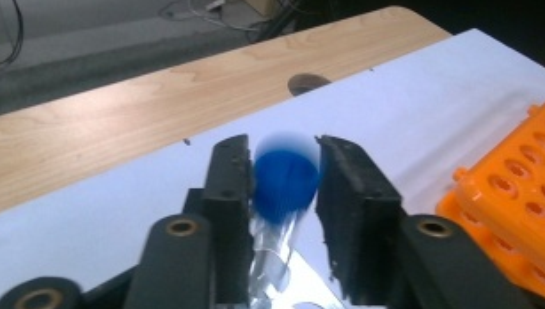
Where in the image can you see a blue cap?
(284,183)

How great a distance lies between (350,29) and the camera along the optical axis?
0.46 meters

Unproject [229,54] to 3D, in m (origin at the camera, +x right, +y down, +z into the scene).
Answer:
(-0.042, -0.098, 0.379)

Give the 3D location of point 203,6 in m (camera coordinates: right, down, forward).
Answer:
(-0.324, -0.689, 1.786)

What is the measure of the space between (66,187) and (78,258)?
4.9 centimetres

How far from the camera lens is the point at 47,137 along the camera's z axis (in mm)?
263

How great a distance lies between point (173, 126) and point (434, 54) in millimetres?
285

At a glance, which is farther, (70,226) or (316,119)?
(316,119)

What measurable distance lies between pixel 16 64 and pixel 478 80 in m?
1.42

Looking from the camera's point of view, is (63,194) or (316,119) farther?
(316,119)

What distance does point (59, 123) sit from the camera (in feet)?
0.90

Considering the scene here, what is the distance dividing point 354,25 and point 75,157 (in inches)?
13.86

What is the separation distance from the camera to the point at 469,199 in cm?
21.6

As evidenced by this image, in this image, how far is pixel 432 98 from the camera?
0.36m

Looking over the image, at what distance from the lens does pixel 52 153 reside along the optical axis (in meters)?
0.25

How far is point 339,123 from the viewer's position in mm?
307

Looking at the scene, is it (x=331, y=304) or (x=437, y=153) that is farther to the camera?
(x=437, y=153)

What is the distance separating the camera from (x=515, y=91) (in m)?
0.39
